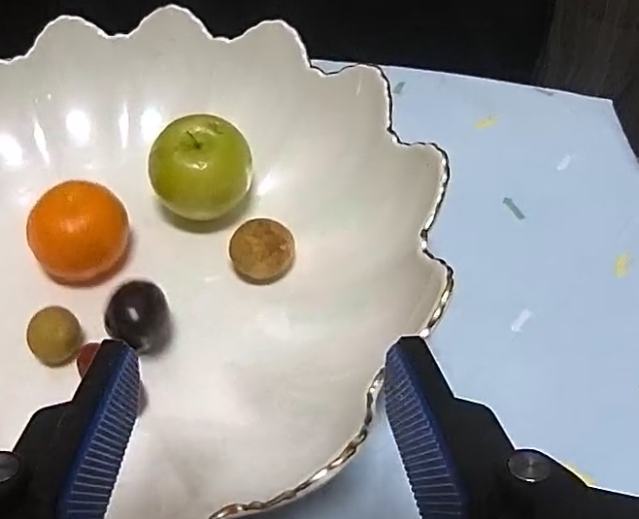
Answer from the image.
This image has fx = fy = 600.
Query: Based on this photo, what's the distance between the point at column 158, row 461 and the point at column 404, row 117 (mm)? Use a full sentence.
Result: The point at column 404, row 117 lies at a distance from the point at column 158, row 461 of about 240mm.
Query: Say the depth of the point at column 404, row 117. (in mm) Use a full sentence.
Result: The point at column 404, row 117 has a depth from the camera of 348mm.
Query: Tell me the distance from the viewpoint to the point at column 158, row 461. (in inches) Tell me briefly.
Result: The depth of the point at column 158, row 461 is 7.9in.
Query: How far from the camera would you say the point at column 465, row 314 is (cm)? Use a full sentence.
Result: Along the camera's viewing axis, the point at column 465, row 314 is 25.8cm out.
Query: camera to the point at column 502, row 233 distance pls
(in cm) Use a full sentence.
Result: The estimated depth of the point at column 502, row 233 from the camera is 28.8cm.
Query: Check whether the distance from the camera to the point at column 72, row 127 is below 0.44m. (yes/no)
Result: yes
